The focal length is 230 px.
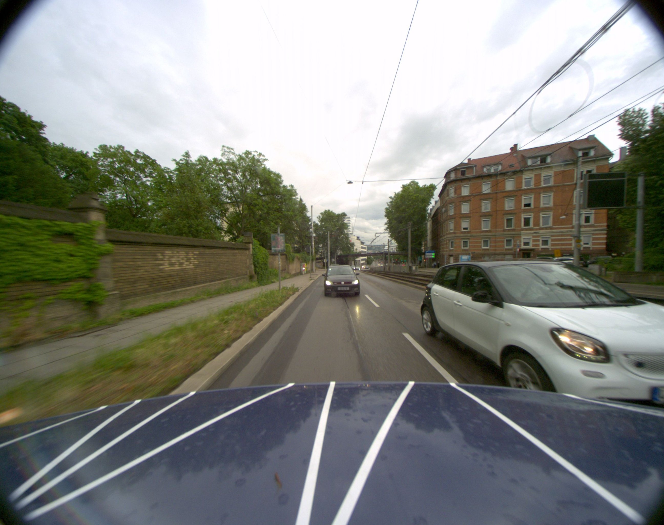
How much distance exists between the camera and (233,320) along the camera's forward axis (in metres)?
6.10

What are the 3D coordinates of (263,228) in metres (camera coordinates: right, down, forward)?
(-8.07, -4.20, 26.93)

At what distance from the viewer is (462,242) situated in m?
44.4

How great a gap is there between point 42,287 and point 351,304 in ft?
26.0

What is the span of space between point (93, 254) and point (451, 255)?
50.0 meters

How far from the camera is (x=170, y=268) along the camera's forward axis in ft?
25.9

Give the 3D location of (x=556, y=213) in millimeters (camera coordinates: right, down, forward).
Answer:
(36179, -8376, 37780)

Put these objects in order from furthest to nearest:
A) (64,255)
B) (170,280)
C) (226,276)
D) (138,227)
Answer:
(138,227)
(226,276)
(170,280)
(64,255)

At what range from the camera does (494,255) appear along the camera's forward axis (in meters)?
41.9

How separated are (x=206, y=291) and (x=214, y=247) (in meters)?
1.99

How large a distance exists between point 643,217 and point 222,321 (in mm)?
28718

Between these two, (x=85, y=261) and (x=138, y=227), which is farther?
(x=138, y=227)

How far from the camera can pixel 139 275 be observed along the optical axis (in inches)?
265

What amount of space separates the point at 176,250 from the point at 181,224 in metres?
14.1

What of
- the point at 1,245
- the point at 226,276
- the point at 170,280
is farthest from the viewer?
the point at 226,276

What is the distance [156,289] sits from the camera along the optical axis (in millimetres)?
7299

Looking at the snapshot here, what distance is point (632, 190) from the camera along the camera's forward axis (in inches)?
700

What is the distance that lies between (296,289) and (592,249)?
48436 millimetres

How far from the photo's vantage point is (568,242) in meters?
37.4

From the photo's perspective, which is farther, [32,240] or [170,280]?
[170,280]

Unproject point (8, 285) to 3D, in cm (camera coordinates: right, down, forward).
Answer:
(-573, 36, 412)

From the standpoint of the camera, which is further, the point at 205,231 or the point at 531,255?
the point at 531,255

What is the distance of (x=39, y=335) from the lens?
441 centimetres
